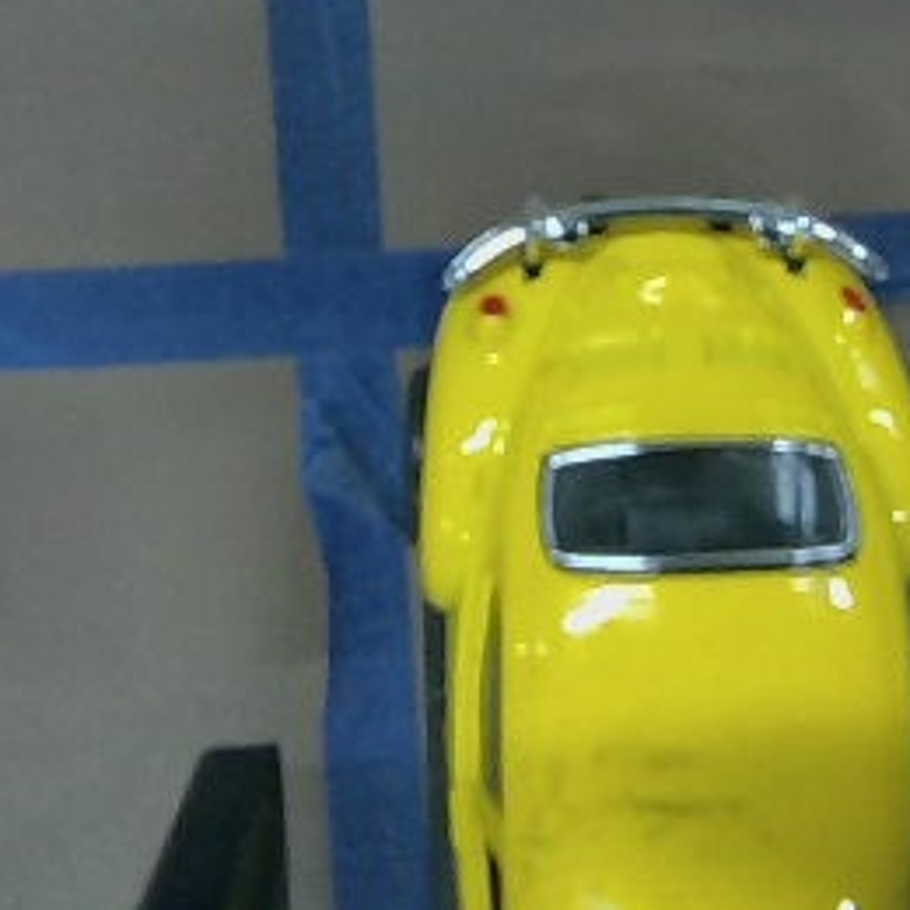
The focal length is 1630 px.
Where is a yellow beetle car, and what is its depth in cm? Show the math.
Position in the image: (673, 442)
Edges: (442, 633), (908, 633)
Span in pixels = 908 - 442 = 466 px
Physical span ~ 4.0 cm
Depth = focal length * physical span / span in pixels = 1630 * 4.0 / 466 = 14.0 cm
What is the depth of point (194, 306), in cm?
16.4
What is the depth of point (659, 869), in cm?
13.1
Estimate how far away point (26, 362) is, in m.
0.164
